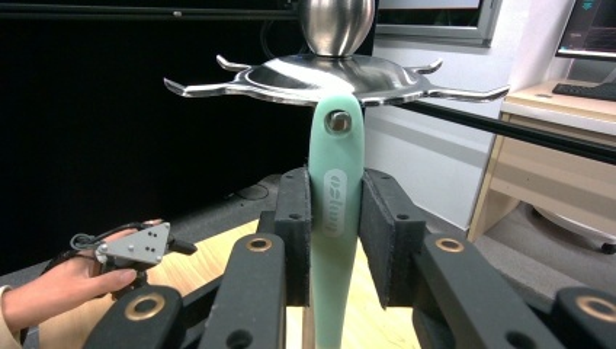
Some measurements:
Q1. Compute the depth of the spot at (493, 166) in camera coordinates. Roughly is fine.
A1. Somewhere near 141 centimetres.

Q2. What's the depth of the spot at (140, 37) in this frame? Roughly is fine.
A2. The camera is 120 centimetres from the spot at (140, 37).

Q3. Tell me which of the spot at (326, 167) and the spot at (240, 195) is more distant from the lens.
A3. The farther one is the spot at (240, 195).

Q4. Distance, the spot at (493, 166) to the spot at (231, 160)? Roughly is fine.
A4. ~128 centimetres

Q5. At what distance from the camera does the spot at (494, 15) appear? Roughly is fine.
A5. I'd estimate 123 centimetres.

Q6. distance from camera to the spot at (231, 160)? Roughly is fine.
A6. It's 172 centimetres away.

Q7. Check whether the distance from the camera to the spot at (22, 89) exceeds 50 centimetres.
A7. Yes.

